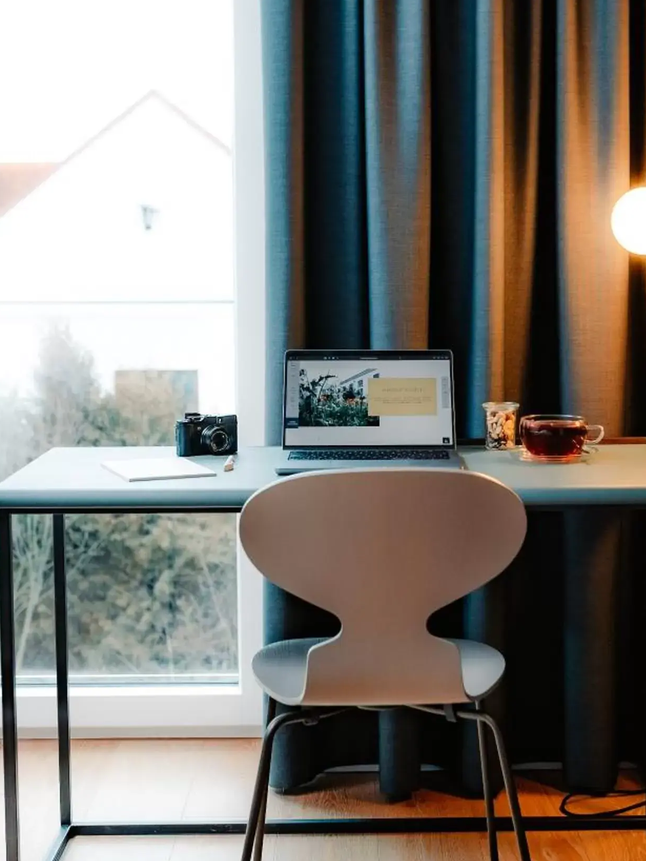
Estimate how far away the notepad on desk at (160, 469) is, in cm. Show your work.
Edges: (103, 464), (216, 472)
Real span ≈ 19.3 cm
Span in the image = √((216 − 103)² + (472 − 464)²) = 113 px
Focal length ≈ 1220 px
Distance = focal length × real span ÷ span in the image = 1220 × 19.3 ÷ 113 = 208.4 cm
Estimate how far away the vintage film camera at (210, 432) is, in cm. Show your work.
Edges: (174, 434), (237, 434)
Real span ≈ 11.5 cm
Span in the image = 237 − 174 = 63 px
Distance = focal length × real span ÷ span in the image = 1220 × 11.5 ÷ 63 = 222.7 cm
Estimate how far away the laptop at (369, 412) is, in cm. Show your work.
Edges: (282, 415), (455, 415)
Real span ≈ 32.2 cm
Span in the image = 455 − 282 = 173 px
Distance = focal length × real span ÷ span in the image = 1220 × 32.2 ÷ 173 = 227.1 cm
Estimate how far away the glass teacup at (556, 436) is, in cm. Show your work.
Edges: (519, 435), (603, 437)
Real span ≈ 15.0 cm
Span in the image = √((603 − 519)² + (437 − 435)²) = 84 px
Distance = focal length × real span ÷ span in the image = 1220 × 15.0 ÷ 84 = 217.9 cm
